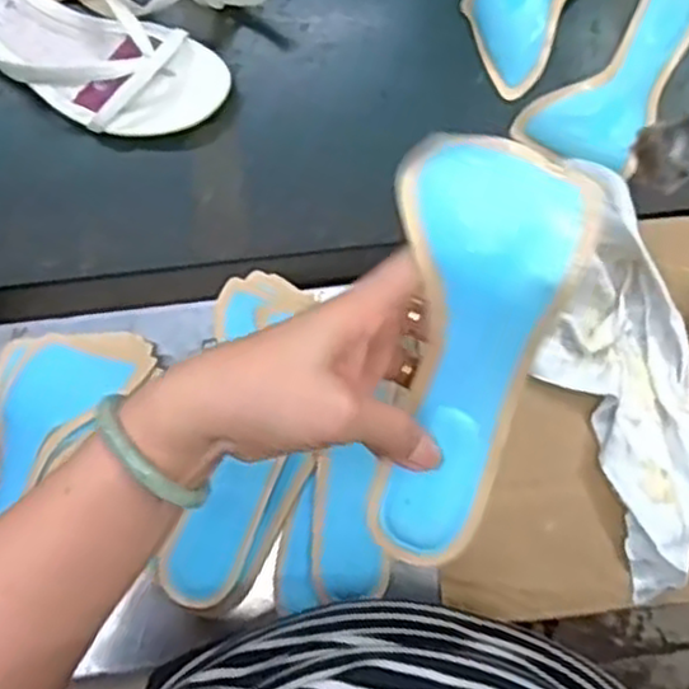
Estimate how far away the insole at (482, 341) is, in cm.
37.6
